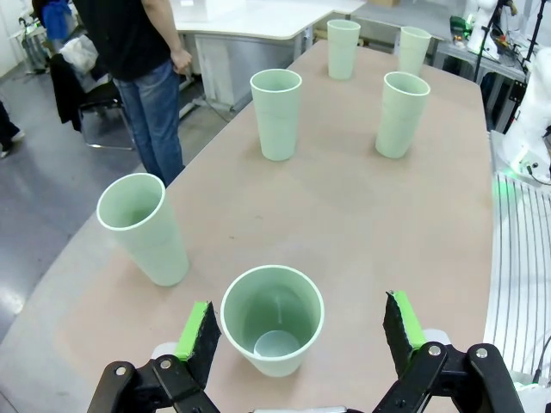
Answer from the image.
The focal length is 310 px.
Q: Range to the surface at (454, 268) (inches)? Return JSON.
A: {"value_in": 17.6}
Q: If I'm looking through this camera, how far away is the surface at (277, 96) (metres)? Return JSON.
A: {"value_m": 0.479}
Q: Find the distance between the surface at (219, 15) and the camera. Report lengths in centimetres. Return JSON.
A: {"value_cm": 133.4}
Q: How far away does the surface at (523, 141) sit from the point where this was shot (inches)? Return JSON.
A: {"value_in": 28.3}
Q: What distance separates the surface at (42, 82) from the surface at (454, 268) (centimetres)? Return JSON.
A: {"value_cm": 491.0}
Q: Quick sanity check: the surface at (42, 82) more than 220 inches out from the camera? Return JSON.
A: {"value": false}
